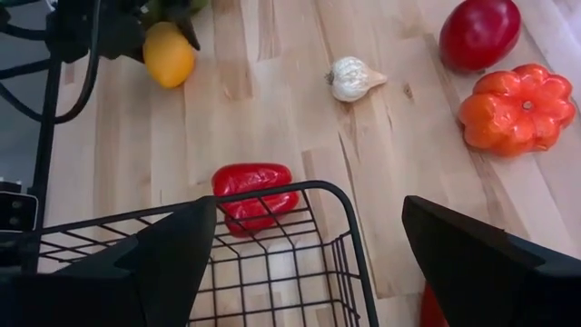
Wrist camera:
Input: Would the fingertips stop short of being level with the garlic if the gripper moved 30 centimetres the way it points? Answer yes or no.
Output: No
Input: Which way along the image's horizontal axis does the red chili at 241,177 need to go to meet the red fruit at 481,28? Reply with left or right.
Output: Right
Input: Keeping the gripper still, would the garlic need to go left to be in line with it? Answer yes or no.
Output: Yes
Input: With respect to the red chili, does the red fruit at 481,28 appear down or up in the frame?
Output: Up
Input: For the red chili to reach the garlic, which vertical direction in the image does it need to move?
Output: Up
